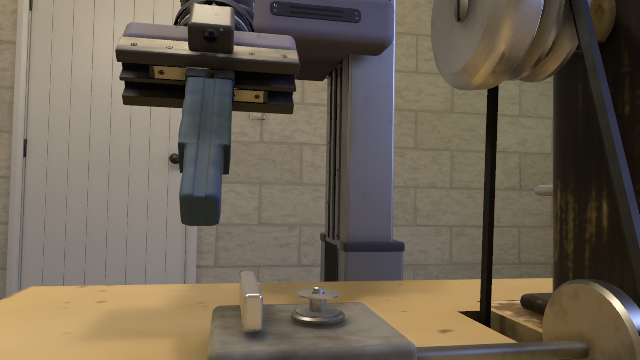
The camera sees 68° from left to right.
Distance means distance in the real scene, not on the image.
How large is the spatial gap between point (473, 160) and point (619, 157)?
2741 millimetres

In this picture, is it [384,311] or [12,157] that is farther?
[12,157]

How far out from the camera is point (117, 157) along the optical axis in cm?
244.4

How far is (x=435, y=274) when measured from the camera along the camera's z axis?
9.064 feet

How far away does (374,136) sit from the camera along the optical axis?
83.7cm

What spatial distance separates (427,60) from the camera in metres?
2.794

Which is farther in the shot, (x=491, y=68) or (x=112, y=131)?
(x=112, y=131)

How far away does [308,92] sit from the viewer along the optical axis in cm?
264.9

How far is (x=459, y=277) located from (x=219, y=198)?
274.2 cm

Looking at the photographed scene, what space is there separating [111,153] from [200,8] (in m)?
2.317

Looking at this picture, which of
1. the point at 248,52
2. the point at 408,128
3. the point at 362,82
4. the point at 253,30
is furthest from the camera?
the point at 408,128

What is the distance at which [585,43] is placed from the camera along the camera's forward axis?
227 mm

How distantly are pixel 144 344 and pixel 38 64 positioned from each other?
2.608 meters

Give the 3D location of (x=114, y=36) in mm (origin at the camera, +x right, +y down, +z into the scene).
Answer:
(-1067, -745, 2459)

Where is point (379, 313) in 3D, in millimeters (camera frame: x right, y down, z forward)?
(40, 89, 315)

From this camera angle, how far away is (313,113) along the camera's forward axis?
104.38 inches

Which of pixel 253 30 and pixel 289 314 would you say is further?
pixel 253 30

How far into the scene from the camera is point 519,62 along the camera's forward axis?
9.67 inches

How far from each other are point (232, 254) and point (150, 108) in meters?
0.883

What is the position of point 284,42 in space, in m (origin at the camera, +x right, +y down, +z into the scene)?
(-0.028, -0.107, 0.370)

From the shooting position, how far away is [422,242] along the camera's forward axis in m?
2.752

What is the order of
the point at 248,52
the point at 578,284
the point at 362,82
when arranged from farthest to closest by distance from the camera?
the point at 362,82, the point at 248,52, the point at 578,284

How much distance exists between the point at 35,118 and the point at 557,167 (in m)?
2.618
